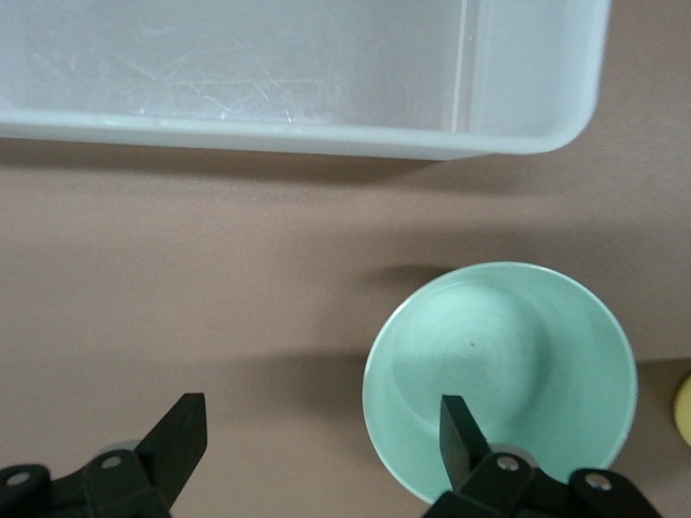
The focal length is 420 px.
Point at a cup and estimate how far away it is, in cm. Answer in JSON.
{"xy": [510, 337], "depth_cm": 22.5}
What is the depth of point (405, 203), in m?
0.22
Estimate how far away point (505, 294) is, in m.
0.22
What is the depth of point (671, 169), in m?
0.21
